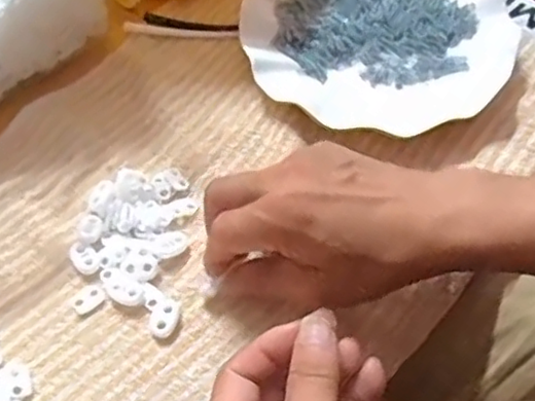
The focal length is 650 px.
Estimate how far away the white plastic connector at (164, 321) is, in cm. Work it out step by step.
Edges: (164, 297), (164, 339)
Actual size ≈ 2.4 cm
Apparent size = 339 - 297 = 42 px
Distance = focal length · actual size / apparent size = 650 · 2.4 / 42 = 37.1 cm
